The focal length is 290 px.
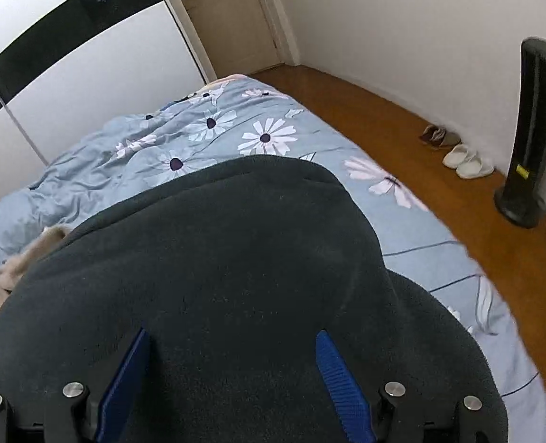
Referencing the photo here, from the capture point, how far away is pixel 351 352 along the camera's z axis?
9.2 cm

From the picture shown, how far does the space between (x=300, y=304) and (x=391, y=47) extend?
1870mm

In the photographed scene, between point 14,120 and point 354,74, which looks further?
point 354,74

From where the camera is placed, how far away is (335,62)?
2068 millimetres

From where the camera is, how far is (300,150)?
1.881ft

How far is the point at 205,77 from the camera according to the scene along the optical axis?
4.576ft

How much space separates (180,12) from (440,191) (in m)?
1.487

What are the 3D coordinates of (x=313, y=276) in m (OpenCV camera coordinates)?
(0.019, 0.025, 0.130)

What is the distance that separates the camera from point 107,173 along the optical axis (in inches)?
29.84

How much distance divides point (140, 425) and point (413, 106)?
6.420ft

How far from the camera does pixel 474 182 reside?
1.092 meters

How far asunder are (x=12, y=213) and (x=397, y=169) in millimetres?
1584

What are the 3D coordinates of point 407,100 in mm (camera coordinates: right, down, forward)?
(878, -784, 1614)

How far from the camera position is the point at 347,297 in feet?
0.405

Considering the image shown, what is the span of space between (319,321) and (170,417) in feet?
0.237

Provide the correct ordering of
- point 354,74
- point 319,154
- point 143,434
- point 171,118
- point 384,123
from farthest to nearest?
point 354,74 > point 384,123 > point 171,118 > point 319,154 > point 143,434

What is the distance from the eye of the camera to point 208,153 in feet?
2.198

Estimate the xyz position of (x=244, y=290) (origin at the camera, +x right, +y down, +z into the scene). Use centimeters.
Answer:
(-1.3, 3.0, 12.5)

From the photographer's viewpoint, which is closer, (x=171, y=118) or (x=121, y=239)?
(x=121, y=239)

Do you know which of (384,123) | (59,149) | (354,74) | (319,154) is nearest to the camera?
(319,154)

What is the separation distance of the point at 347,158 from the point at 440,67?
124.9 centimetres

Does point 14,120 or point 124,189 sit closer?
point 124,189

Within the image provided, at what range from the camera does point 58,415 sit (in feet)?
0.153
